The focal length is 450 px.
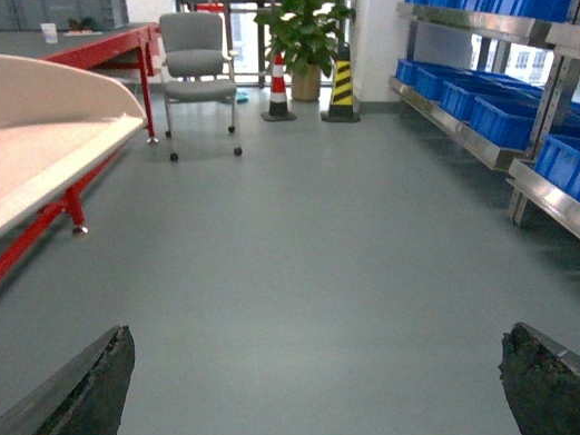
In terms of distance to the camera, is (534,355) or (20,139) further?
(20,139)

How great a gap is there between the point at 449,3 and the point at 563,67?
110.2 centimetres

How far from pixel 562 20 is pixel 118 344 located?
243.9cm

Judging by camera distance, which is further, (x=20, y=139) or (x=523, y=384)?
(x=20, y=139)

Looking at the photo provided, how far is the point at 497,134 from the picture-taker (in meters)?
2.23

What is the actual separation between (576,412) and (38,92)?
1.335ft

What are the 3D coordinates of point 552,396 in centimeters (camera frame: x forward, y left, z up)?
(8.3, -4.9, -3.3)

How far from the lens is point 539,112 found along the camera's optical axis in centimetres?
207.0

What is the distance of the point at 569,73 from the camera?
1918 millimetres

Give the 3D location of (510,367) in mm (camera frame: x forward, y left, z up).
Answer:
(97, -48, -33)

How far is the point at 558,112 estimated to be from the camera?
6.544ft

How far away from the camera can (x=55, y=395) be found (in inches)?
2.88

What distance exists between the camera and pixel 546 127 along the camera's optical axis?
2.04m

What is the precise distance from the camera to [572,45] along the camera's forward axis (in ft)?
5.53

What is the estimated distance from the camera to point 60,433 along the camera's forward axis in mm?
68

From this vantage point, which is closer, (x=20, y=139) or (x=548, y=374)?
(x=548, y=374)

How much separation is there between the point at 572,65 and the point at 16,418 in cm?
228.8

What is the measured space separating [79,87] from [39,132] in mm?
49

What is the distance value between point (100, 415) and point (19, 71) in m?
0.37

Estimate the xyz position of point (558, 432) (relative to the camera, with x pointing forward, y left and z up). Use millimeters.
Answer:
(82, -49, -40)

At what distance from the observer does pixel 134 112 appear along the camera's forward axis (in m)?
0.39
